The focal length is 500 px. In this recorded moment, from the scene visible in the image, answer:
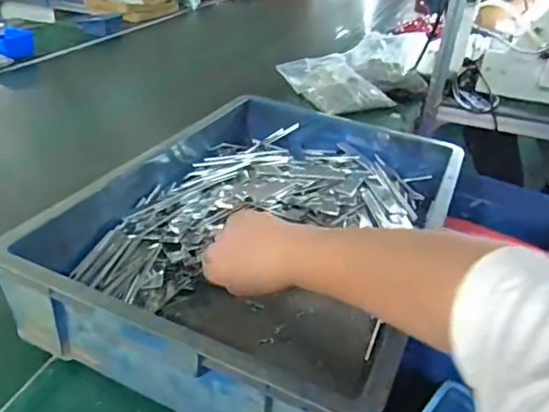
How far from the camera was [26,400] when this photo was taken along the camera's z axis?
1.669 ft

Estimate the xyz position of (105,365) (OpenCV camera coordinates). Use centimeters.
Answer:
(-17.9, 16.9, 53.1)

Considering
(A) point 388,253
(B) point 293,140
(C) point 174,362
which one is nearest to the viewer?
(A) point 388,253

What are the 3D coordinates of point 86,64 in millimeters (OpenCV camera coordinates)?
(-605, -456, 1586)

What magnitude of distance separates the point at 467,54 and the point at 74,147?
1223 mm

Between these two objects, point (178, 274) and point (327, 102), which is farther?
point (327, 102)

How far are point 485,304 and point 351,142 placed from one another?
0.623 metres

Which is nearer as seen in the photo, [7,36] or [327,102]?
[327,102]

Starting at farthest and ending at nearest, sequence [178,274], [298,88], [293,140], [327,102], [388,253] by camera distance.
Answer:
[298,88] → [327,102] → [293,140] → [178,274] → [388,253]

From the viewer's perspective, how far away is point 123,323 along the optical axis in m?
0.446

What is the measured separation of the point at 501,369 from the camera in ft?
1.029

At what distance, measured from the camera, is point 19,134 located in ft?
4.705

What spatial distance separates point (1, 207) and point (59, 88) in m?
0.407

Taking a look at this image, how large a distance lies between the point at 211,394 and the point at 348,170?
0.513 metres

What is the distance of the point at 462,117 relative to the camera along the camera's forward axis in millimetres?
1549

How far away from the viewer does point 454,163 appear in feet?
2.695

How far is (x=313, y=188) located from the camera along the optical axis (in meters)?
0.797

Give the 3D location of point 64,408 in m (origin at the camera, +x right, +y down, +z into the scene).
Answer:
(-0.213, 0.204, 0.505)

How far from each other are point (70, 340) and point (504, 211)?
1.326 metres

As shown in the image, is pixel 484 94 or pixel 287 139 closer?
pixel 287 139

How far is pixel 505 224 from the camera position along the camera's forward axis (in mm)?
1509

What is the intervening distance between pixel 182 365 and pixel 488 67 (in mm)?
1416

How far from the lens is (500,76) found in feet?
4.950
